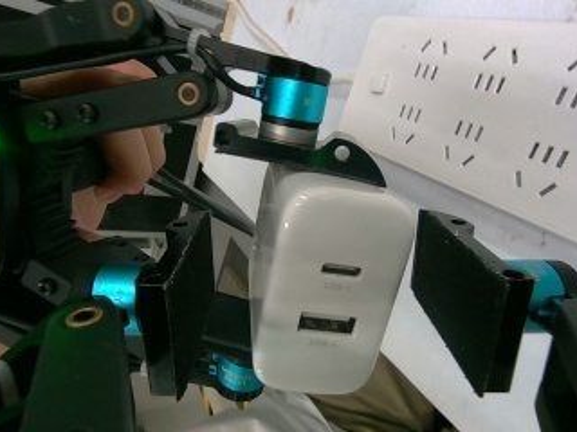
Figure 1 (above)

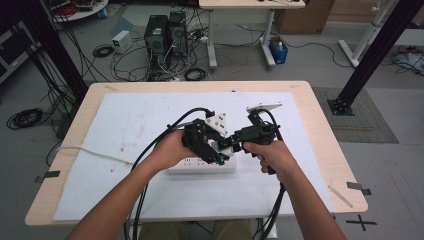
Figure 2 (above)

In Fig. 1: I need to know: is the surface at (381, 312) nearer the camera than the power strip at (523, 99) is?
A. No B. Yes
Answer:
B
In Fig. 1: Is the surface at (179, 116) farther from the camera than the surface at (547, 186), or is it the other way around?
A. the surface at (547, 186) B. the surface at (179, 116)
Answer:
A
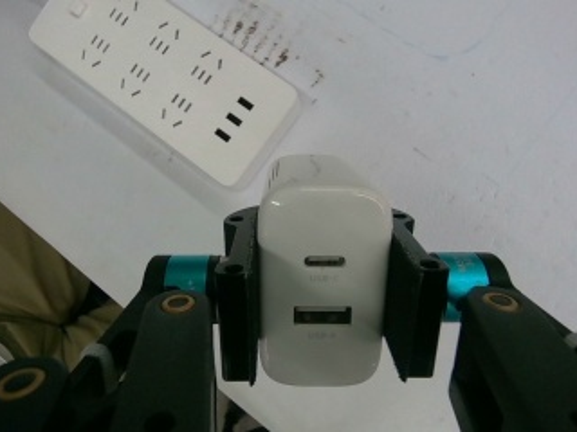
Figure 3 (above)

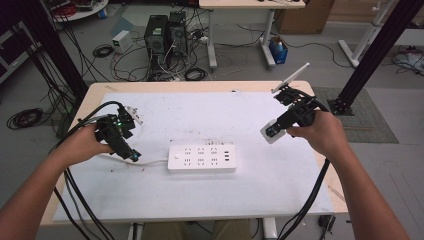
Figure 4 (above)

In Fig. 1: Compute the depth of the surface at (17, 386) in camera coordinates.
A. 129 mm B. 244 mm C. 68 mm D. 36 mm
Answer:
C
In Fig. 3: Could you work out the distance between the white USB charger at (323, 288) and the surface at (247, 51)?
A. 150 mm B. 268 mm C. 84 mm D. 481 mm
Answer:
B
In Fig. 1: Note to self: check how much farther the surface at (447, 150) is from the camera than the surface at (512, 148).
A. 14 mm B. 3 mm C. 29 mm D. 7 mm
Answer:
C
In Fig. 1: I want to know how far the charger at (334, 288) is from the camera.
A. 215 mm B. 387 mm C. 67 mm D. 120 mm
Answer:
C
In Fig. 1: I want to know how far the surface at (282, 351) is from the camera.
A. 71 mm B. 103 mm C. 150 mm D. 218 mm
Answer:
A
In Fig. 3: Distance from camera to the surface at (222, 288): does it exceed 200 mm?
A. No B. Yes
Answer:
A
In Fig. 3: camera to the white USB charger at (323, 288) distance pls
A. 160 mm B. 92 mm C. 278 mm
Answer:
B
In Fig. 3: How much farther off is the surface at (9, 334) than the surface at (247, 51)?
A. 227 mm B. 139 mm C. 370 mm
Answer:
B
